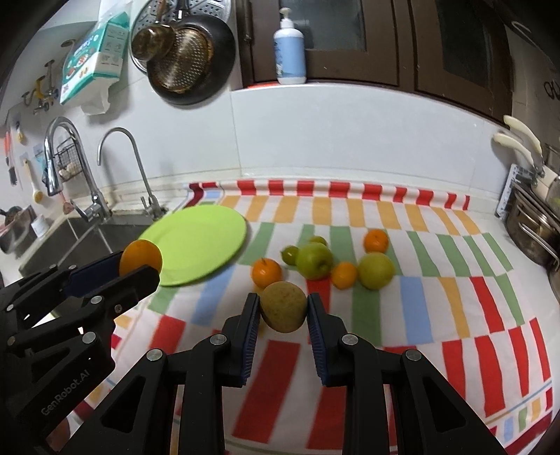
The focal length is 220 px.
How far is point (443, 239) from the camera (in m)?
0.331
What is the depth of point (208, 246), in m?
0.353
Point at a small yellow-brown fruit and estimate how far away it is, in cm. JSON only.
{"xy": [282, 300], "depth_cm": 10.9}
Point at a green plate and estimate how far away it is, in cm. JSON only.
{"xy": [197, 239], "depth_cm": 37.1}
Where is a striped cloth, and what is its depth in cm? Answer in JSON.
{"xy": [455, 302], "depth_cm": 22.6}
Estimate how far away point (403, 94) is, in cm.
31.1
